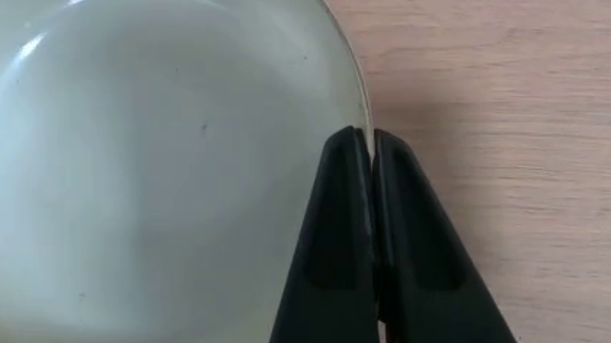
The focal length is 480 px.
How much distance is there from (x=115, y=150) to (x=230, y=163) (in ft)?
0.129

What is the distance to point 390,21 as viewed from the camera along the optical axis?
164 millimetres

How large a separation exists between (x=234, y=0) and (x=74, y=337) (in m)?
0.117

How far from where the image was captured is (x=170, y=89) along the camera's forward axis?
0.516 ft

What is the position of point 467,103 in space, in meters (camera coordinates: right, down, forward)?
(0.054, -0.022, 0.154)

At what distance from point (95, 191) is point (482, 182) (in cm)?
12.6

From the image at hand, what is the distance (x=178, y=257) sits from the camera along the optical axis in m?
0.157

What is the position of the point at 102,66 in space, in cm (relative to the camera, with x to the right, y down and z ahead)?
(-6.7, -3.5, 16.1)

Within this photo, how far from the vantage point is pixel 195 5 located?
0.151 meters

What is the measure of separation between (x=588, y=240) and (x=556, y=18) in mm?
75

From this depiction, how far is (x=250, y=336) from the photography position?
0.149m

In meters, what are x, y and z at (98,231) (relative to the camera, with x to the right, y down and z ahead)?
(-0.068, 0.020, 0.160)

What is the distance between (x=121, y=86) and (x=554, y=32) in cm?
14.6

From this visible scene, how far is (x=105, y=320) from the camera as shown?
15.6cm

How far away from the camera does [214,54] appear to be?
0.153m

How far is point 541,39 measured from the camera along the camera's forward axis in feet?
0.508

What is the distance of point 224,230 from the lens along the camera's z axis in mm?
155

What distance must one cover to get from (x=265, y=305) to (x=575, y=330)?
93 mm
